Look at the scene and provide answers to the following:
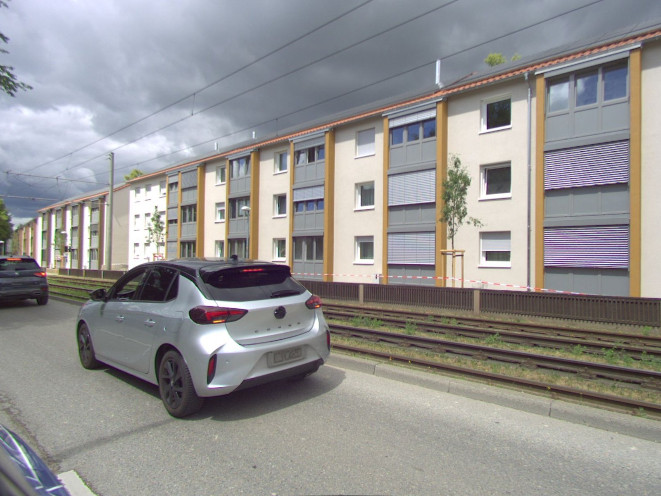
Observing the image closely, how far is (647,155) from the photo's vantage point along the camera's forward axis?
41.5ft

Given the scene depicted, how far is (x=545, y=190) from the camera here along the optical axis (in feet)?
47.0

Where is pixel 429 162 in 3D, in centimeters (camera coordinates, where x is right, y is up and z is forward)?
(428, 358, 1766)

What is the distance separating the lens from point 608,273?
13.0 m

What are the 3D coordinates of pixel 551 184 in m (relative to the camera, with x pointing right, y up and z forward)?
(7.81, 2.18, 14.23)

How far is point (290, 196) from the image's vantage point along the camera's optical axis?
78.0 feet

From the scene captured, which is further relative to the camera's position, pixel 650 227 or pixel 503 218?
pixel 503 218

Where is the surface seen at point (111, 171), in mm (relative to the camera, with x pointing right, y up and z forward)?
(-18316, 6259, 35340)

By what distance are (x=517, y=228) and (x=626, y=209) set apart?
3.55 meters

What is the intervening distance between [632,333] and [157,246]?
35625 mm

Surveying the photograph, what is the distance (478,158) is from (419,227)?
372 cm

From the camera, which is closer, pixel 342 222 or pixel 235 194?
pixel 342 222

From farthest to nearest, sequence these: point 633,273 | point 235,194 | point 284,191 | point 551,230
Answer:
point 235,194
point 284,191
point 551,230
point 633,273

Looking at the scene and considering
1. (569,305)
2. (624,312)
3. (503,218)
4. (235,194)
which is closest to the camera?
(624,312)

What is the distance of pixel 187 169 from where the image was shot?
32692mm

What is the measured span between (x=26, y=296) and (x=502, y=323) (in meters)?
13.2

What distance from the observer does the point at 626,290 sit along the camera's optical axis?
1265 cm

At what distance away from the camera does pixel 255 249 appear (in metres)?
26.6

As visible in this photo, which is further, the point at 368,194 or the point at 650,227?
the point at 368,194

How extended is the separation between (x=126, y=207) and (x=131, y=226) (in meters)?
8.07

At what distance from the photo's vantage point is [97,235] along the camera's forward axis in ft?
152

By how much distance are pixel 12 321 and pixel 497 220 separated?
51.4 ft

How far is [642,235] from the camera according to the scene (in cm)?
1260
